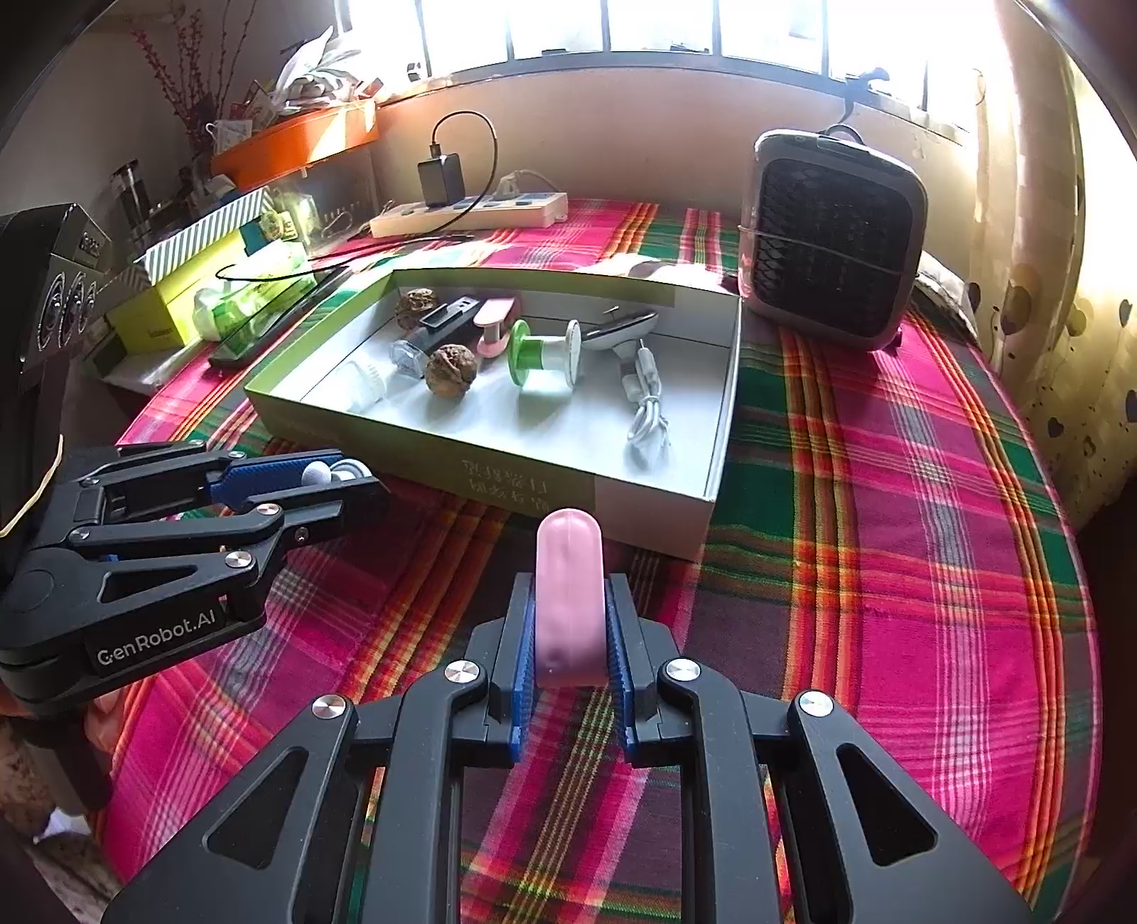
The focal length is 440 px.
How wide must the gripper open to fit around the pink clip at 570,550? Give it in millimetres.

17 millimeters.

